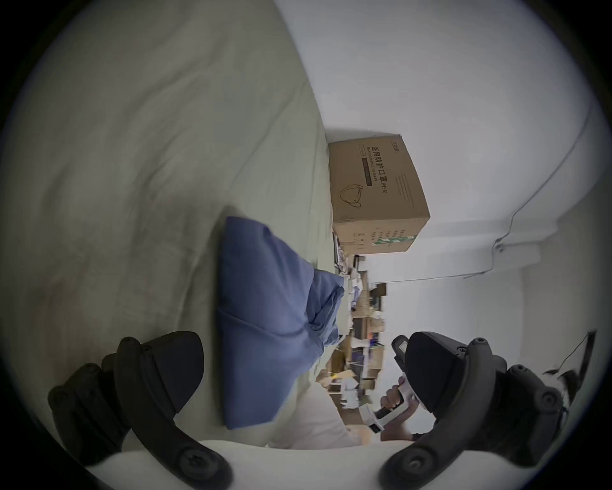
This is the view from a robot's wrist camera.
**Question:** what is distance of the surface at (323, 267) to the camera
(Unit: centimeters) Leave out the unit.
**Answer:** 55.9

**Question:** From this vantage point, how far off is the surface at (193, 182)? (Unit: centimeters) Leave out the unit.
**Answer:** 10.9

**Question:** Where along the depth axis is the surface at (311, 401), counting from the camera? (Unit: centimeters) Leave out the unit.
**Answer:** 30.4

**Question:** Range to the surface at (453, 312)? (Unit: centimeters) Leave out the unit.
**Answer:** 266.1

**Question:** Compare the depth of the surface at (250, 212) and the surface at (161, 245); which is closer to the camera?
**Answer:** surface at (161, 245)

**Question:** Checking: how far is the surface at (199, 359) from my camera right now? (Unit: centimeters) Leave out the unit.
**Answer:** 6.8

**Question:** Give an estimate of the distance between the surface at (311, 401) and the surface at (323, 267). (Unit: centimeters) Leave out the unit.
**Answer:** 37.9

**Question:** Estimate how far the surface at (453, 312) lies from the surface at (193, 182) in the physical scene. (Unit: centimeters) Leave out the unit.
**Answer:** 416.3

